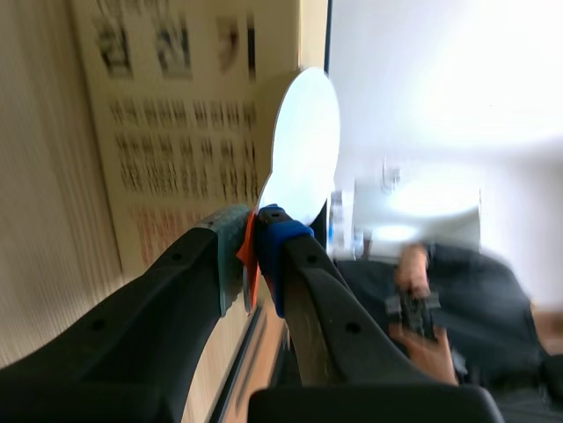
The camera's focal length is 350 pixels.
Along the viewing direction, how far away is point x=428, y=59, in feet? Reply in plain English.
Maybe 5.4 ft.

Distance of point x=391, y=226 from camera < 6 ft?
no

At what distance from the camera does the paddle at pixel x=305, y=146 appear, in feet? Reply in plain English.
Close to 0.5 ft.

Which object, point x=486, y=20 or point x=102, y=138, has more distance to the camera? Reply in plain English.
That's point x=486, y=20.

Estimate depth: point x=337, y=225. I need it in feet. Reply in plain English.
The camera is 9.2 ft from point x=337, y=225.

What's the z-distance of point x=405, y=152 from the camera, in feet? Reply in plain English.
It's 8.9 ft away.

